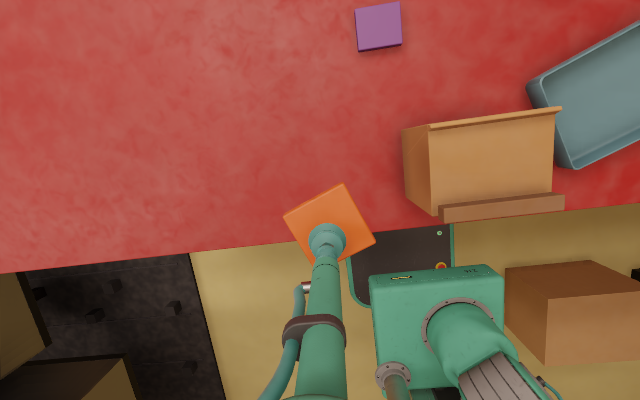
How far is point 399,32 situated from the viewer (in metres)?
0.41

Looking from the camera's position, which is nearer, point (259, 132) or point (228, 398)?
point (259, 132)

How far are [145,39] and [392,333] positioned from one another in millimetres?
783

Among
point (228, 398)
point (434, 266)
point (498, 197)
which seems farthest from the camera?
point (228, 398)

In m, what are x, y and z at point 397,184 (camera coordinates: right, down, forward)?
(0.139, -0.028, 0.467)

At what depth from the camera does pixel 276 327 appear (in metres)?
1.60

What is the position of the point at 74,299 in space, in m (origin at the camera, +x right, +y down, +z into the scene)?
(-1.512, 0.613, 1.602)

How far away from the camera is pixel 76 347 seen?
5.504ft

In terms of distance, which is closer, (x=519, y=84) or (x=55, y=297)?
(x=519, y=84)

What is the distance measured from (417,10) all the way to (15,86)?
703 millimetres

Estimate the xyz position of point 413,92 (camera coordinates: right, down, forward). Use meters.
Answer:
(0.156, -0.179, 0.433)

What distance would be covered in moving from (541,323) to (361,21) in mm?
1534

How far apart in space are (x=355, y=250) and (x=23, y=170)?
0.66m

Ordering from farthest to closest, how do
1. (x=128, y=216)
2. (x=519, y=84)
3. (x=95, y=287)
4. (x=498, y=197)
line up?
(x=95, y=287) → (x=128, y=216) → (x=519, y=84) → (x=498, y=197)

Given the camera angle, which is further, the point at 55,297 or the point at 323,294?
the point at 55,297

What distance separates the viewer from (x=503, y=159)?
1.064 ft

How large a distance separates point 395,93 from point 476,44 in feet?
0.47

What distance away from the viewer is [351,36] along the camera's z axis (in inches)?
16.53

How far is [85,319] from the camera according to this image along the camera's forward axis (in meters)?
1.63

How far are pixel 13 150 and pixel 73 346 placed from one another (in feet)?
6.16

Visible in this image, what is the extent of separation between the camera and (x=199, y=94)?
17.72 inches

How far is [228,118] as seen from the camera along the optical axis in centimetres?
45.6

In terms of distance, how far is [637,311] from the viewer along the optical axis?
1153 millimetres
